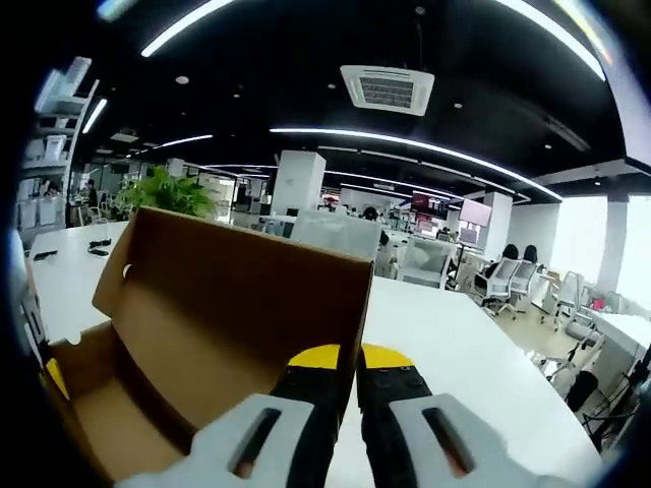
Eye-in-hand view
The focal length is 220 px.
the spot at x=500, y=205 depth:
450.7 centimeters
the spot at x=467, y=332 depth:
51.6 centimeters
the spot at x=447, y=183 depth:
502.7 centimeters
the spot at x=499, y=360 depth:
37.0 centimeters
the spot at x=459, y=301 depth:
78.8 centimeters
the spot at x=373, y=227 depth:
104.7 centimeters
